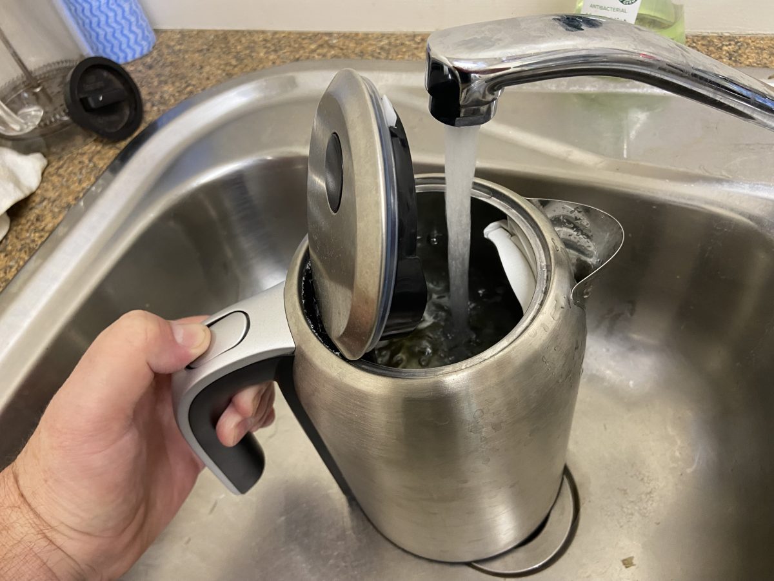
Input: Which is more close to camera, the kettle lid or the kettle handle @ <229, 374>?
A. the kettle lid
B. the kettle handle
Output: A.
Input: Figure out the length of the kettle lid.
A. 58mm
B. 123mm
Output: B.
